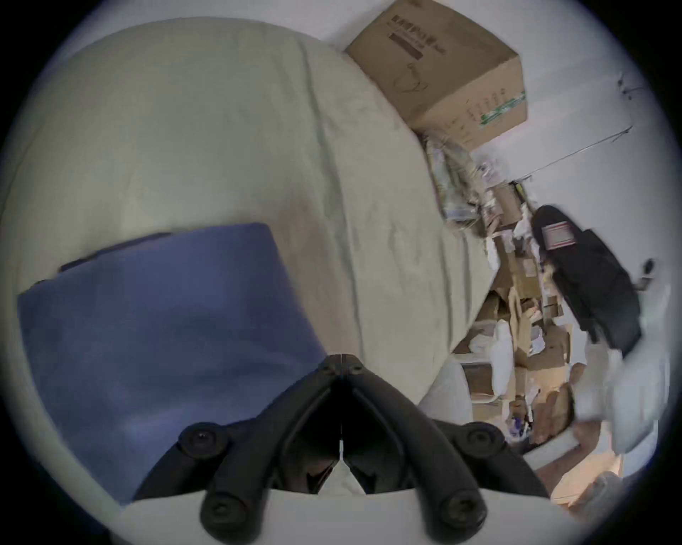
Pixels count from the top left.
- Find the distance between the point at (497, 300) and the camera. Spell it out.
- eight hundred seventy-eight millimetres
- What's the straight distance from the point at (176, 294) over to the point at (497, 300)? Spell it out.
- one thousand two hundred thirty-seven millimetres
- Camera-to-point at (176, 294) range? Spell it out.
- one hundred six millimetres
